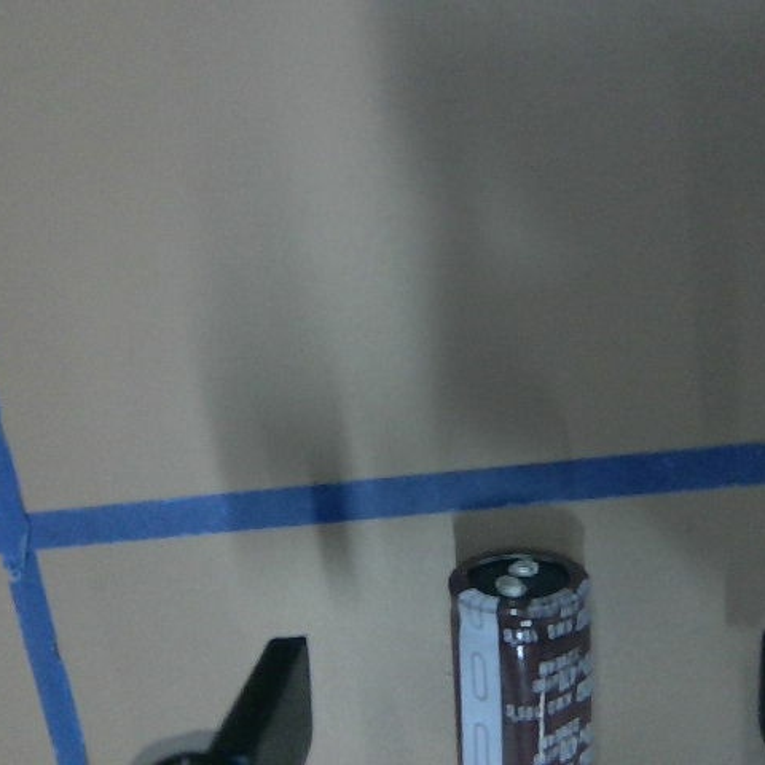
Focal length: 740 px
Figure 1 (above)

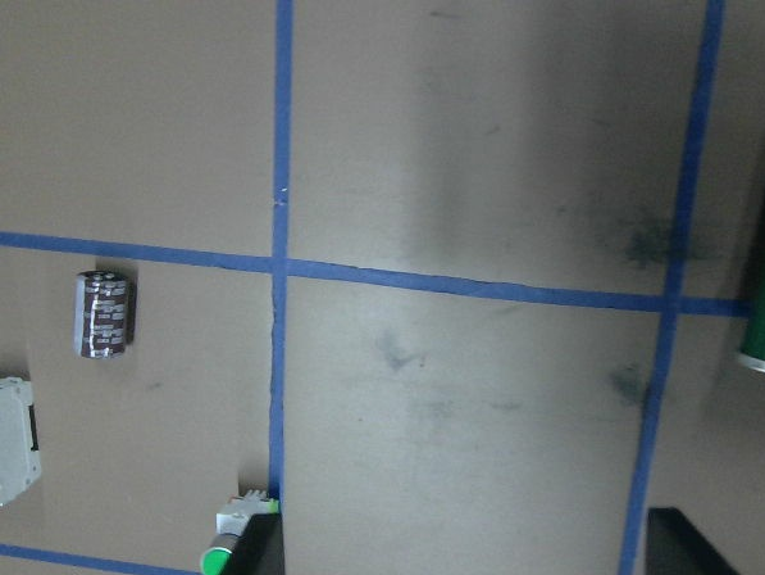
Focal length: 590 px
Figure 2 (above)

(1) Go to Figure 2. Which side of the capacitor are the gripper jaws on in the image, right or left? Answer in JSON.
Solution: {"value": "right"}
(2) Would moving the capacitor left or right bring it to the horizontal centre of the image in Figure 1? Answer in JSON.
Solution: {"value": "left"}
